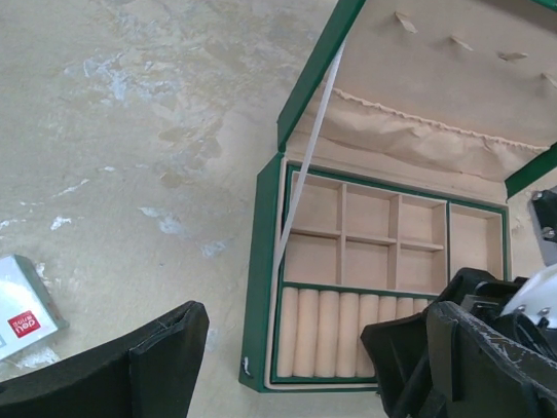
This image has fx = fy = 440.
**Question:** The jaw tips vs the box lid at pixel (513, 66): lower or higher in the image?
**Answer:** Lower

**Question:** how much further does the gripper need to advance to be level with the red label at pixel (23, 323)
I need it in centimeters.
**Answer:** 5.6 centimeters

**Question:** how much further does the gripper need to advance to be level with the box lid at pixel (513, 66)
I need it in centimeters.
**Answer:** 19.8 centimeters

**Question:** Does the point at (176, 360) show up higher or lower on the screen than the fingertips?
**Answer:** Lower

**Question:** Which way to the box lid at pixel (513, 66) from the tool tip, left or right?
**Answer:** Right

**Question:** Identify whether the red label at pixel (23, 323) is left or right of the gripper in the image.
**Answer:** Left

